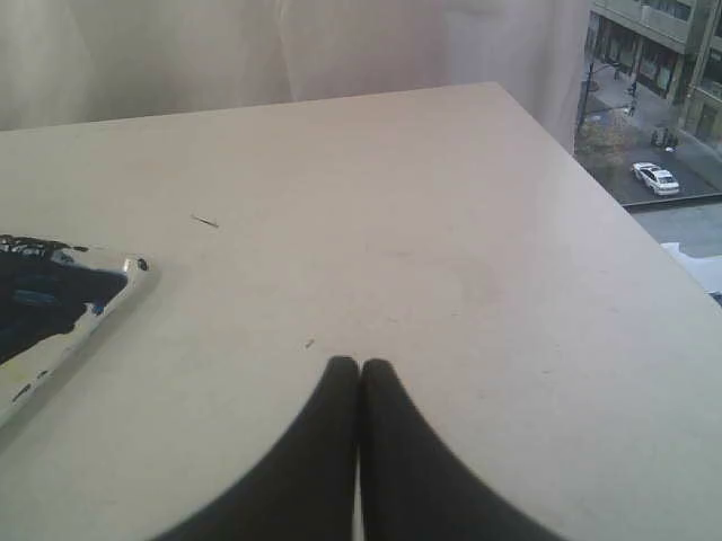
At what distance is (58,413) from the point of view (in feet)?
1.099

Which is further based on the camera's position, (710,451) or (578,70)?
(578,70)

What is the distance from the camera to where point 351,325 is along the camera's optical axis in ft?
1.241

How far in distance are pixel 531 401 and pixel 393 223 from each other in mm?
204

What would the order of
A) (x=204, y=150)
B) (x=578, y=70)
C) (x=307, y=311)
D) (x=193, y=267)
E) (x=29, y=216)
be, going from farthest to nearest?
(x=578, y=70) > (x=204, y=150) > (x=29, y=216) > (x=193, y=267) > (x=307, y=311)

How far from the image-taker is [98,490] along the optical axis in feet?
0.959

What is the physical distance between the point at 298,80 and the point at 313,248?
36.4cm

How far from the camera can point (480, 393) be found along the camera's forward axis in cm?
32.3

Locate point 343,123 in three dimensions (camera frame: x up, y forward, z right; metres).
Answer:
(0.145, 0.656, -0.019)

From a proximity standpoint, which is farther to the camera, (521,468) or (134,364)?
(134,364)

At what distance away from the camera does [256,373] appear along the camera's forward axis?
0.349 metres

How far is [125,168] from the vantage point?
0.601m

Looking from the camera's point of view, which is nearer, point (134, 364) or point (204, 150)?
point (134, 364)

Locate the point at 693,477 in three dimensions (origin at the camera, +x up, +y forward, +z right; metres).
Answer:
(-0.113, 0.273, 0.163)

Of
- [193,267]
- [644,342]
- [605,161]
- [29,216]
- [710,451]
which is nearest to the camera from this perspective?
[710,451]

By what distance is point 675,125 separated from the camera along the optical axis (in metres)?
2.127

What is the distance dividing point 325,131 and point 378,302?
0.997 ft

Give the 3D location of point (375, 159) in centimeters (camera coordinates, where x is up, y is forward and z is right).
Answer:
(9.0, 57.3, 1.6)

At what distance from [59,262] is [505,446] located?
358mm

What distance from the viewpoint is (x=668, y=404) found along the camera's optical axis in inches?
12.15

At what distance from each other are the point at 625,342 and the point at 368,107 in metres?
0.439

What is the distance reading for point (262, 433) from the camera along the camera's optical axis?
313 mm

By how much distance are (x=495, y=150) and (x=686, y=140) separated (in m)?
1.862
